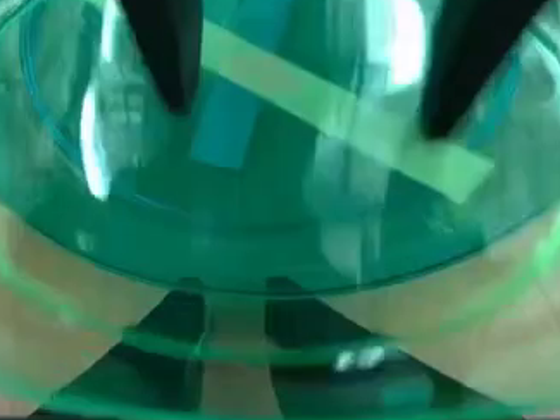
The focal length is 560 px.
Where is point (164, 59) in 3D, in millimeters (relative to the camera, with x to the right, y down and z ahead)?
(-22, -28, 103)

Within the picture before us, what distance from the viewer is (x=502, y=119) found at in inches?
4.84

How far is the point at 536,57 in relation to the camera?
13.1 cm

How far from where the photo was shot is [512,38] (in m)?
0.094

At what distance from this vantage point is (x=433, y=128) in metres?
0.109

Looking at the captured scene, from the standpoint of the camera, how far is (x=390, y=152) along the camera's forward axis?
11.7cm

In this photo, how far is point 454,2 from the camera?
0.316 feet

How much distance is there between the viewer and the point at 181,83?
10.8cm

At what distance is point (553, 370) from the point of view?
0.357ft

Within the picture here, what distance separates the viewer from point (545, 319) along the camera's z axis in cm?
11.2
